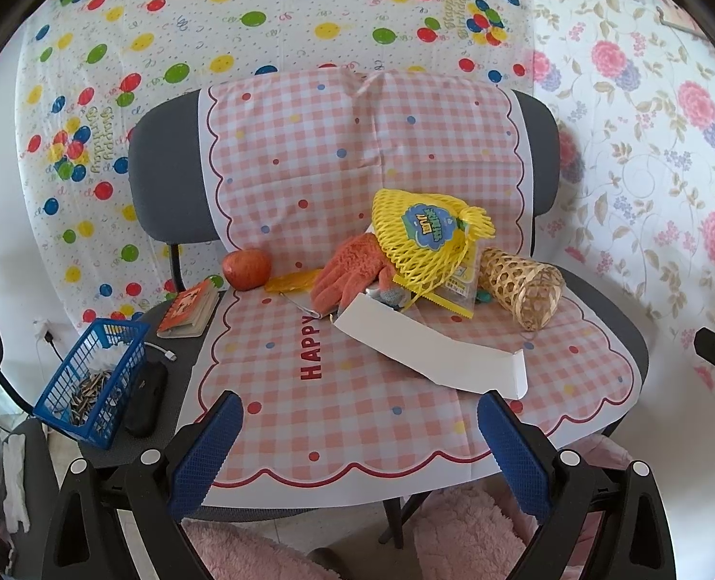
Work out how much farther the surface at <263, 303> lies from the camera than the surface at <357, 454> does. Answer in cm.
20.4 cm.

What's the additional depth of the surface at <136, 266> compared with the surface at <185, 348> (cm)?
22.0 cm.

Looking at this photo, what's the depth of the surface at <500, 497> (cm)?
34.1 cm.

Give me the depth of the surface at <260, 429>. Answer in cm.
24.4 cm.

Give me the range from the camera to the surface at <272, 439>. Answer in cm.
23.5 cm.

